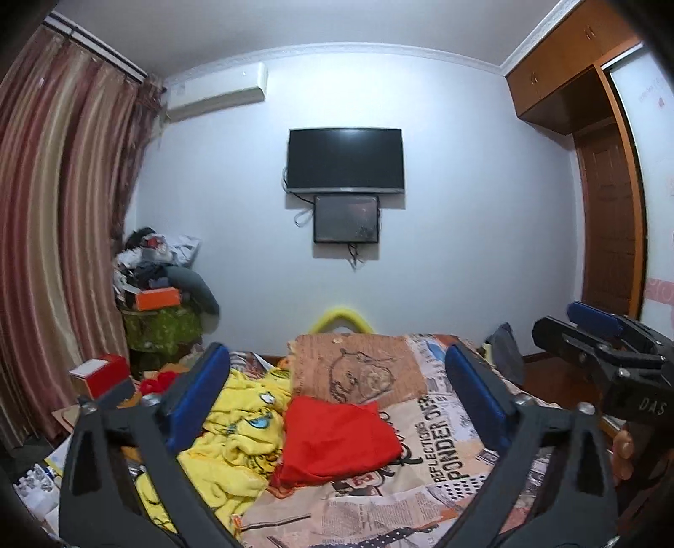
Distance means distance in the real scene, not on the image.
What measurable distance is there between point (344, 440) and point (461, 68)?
243.8 cm

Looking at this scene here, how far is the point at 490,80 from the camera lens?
4.680 ft

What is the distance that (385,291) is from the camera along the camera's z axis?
64.24 inches

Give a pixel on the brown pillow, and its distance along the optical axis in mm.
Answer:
[358, 371], 760 mm

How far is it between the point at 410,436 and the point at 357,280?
1201 mm

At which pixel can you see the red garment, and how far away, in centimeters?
(337,439), 48.6 centimeters

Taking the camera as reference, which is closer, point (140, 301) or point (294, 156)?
point (140, 301)

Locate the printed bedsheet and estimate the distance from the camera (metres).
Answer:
[447, 447], 0.407 metres

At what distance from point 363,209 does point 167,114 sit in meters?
1.76

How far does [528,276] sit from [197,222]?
2.48 metres

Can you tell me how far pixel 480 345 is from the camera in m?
1.65

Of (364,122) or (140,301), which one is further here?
(364,122)

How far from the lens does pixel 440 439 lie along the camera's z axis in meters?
0.43

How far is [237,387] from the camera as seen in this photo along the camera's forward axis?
1.956 feet

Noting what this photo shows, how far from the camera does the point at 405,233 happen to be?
1.59 metres

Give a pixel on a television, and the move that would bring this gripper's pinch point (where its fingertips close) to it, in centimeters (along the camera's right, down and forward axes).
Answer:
[346, 160], offset (4.9, -71.3, 135.0)

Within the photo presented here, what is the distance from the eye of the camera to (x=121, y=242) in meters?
1.47

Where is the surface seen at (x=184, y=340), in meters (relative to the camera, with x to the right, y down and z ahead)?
(-0.972, 0.432, 1.389)

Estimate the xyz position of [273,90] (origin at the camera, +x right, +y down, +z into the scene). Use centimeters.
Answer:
(-46.7, -131.6, 150.1)

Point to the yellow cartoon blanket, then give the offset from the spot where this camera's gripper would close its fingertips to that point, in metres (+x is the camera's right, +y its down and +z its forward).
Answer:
[236,439], offset (-0.209, 0.310, 0.293)

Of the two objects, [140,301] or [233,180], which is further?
[233,180]

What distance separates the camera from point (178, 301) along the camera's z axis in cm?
128.6
